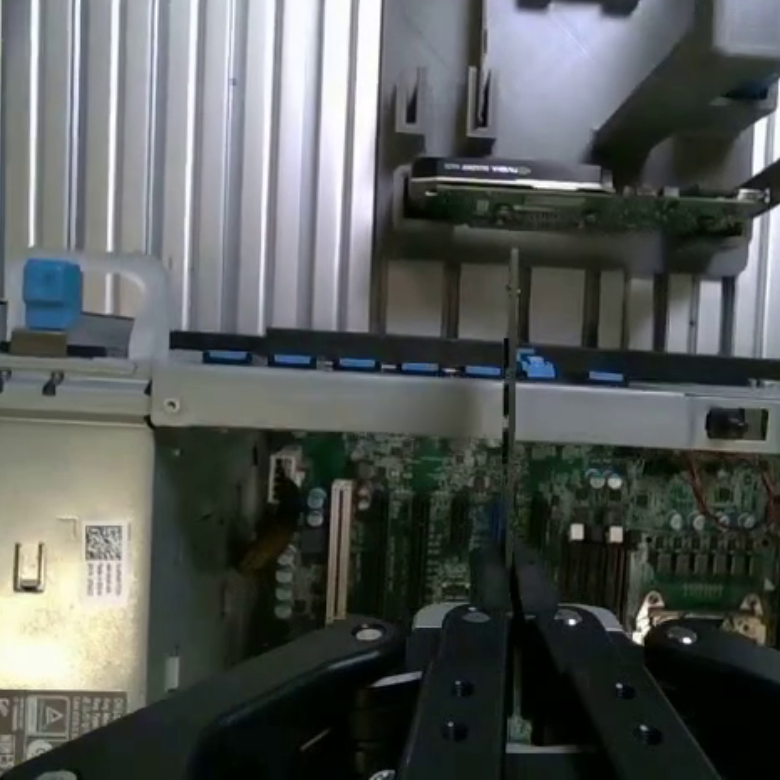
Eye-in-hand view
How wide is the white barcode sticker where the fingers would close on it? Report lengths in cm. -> 1.2 cm
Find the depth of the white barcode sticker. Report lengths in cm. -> 19.2 cm
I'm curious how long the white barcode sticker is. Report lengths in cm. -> 2.4 cm
